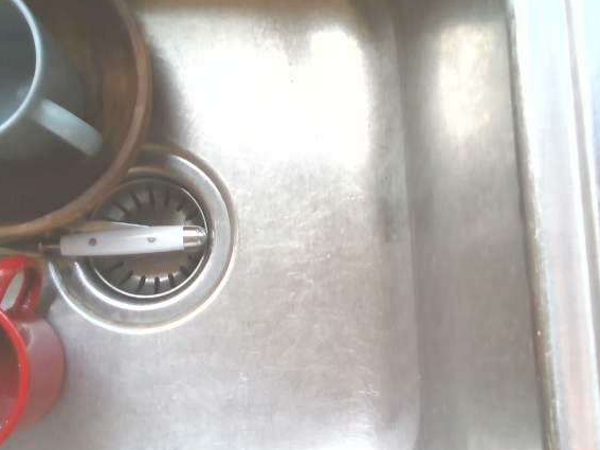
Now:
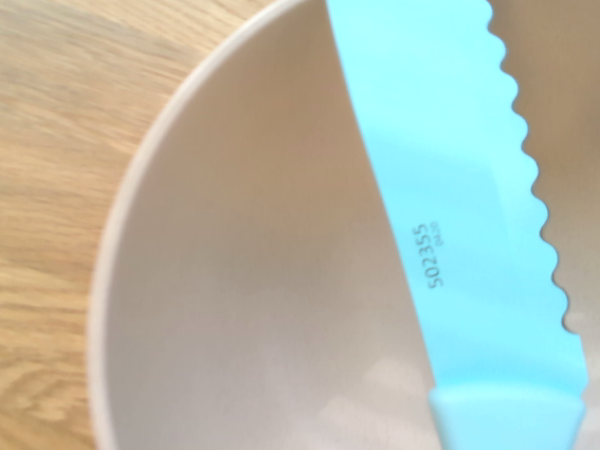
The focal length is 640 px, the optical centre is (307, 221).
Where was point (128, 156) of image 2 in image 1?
out of view
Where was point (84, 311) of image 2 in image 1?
out of view
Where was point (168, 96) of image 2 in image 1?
out of view
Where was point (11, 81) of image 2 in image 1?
out of view
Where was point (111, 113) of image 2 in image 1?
out of view
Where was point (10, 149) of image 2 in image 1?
out of view
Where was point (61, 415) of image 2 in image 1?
out of view
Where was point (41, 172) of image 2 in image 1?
out of view
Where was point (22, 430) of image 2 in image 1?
out of view
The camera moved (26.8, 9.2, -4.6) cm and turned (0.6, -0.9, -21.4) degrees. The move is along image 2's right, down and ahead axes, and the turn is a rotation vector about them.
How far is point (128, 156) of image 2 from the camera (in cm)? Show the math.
Same point in image 1: out of view, so can't triangulate
Depth by eye ≈ 24.4 cm
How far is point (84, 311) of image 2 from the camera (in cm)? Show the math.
Same point in image 1: out of view, so can't triangulate
Depth by eye ≈ 23.7 cm
